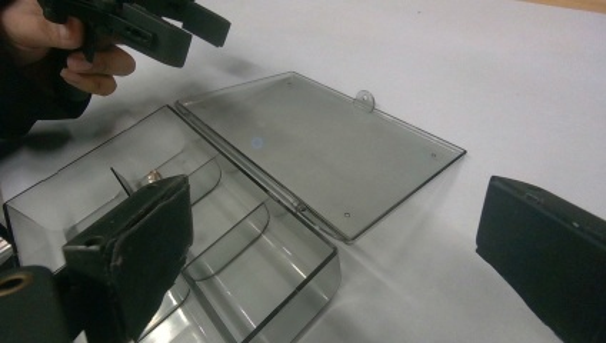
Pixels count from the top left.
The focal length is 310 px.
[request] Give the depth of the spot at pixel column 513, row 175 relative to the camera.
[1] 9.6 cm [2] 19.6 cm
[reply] 2
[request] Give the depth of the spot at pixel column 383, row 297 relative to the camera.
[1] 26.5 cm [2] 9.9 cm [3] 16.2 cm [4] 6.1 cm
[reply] 3
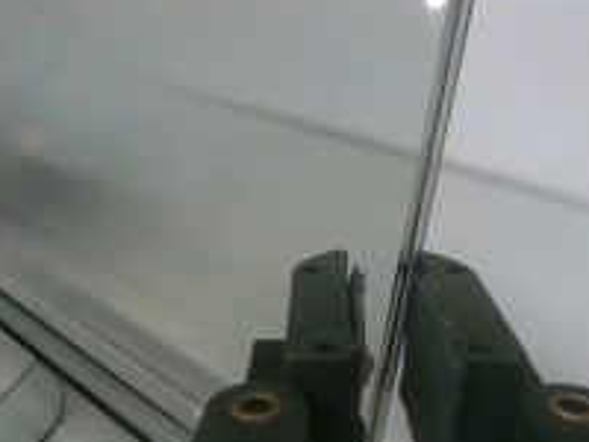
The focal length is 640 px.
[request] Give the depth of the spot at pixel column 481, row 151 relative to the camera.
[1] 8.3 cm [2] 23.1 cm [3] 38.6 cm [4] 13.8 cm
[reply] 2
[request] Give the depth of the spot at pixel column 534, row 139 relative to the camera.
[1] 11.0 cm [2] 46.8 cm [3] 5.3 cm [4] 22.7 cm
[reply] 4
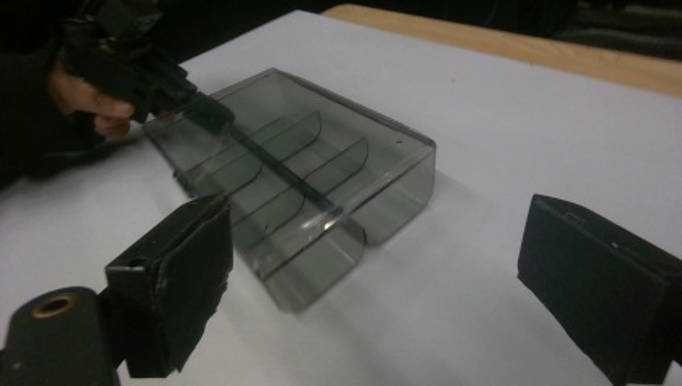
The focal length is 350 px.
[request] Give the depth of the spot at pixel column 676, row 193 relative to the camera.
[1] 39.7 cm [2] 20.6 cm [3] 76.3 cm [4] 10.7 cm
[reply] 2
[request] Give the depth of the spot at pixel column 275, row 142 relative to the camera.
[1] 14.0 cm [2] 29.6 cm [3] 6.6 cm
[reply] 2
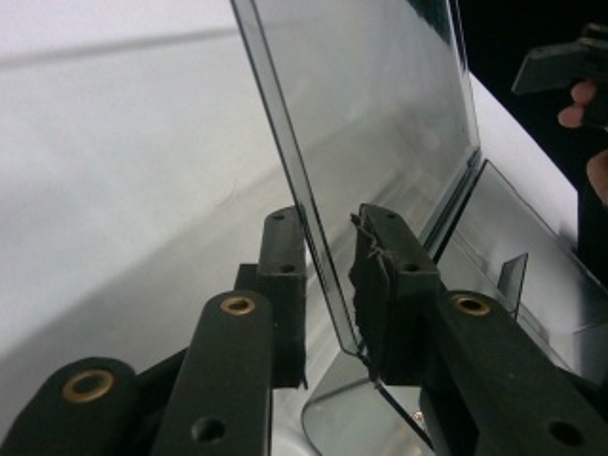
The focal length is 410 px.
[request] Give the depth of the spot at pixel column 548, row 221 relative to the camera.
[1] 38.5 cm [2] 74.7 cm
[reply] 1
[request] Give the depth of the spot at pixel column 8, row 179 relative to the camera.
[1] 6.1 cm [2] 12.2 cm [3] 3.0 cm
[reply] 2
